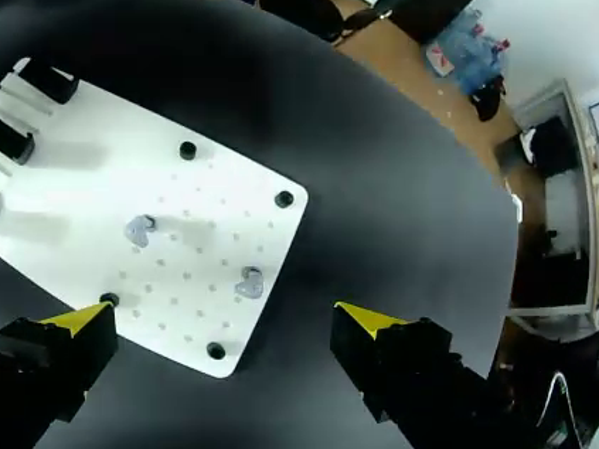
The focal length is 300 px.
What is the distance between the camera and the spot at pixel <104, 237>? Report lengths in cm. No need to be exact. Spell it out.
seventeen centimetres
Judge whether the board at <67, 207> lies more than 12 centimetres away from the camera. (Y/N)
Y
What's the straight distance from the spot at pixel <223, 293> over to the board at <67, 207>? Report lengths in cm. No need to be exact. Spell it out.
thirteen centimetres
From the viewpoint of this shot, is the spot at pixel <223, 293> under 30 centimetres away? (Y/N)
Y
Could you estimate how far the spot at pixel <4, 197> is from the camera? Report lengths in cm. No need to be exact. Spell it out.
fourteen centimetres
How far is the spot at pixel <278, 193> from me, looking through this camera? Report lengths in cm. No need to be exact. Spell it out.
twenty-two centimetres
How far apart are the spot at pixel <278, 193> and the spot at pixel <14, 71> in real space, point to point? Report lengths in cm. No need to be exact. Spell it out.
twenty-seven centimetres
